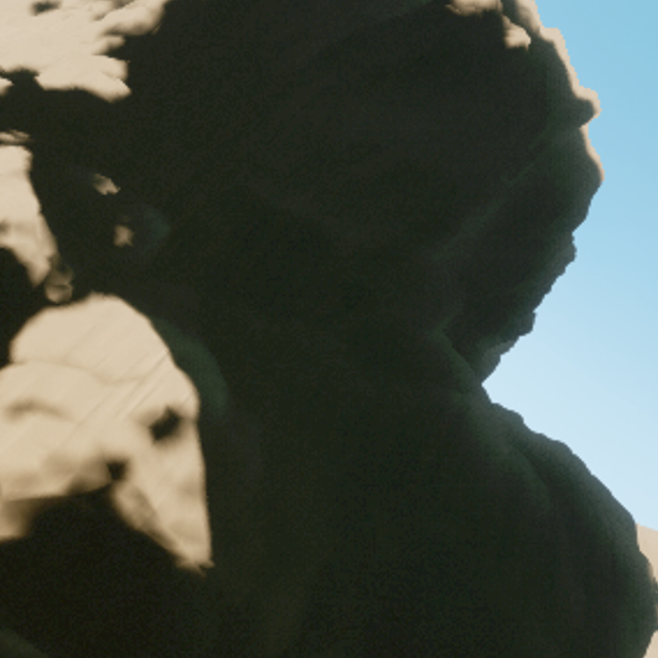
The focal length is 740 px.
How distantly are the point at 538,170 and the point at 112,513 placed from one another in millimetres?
31994

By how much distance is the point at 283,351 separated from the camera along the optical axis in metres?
35.3

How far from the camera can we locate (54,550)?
82.4ft

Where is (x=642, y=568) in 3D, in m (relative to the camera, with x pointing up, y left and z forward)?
(-12.69, -17.23, 42.24)

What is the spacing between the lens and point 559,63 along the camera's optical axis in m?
38.5

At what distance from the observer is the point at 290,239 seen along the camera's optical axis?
37.1 meters

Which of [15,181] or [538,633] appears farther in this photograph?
[538,633]

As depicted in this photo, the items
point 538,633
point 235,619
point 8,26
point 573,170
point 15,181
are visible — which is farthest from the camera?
point 573,170

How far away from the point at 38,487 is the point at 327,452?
47.2 feet

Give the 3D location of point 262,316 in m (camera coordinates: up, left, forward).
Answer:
(0.83, 2.97, 35.34)

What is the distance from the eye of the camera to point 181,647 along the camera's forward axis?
2768 cm

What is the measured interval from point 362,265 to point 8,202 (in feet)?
60.8

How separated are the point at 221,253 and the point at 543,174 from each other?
72.2ft

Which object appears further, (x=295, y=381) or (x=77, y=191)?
(x=295, y=381)

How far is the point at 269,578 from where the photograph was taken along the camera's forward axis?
1240 inches

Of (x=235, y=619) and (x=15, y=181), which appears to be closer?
(x=15, y=181)

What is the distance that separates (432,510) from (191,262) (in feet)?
55.5

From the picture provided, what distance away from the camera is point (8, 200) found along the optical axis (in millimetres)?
26185

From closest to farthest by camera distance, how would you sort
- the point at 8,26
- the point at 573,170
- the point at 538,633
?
the point at 8,26
the point at 538,633
the point at 573,170

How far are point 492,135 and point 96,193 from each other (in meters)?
19.2

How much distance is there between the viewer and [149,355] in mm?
27612

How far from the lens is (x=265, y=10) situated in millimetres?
32013

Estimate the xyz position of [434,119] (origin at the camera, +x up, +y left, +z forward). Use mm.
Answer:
(10243, -5124, 34606)
